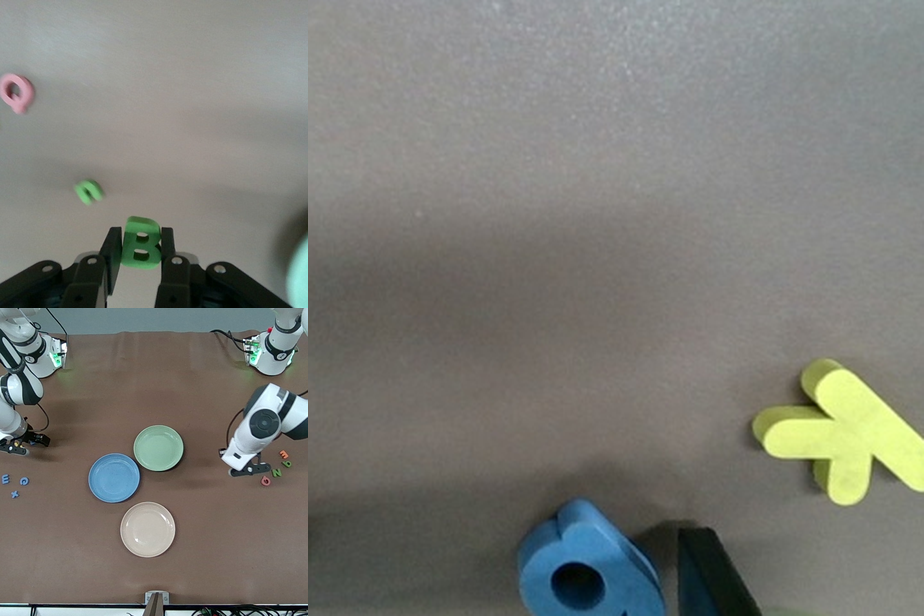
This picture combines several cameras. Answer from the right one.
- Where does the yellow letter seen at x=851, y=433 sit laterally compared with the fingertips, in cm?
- 7.3 centimeters right
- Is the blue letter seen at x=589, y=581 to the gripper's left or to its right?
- right
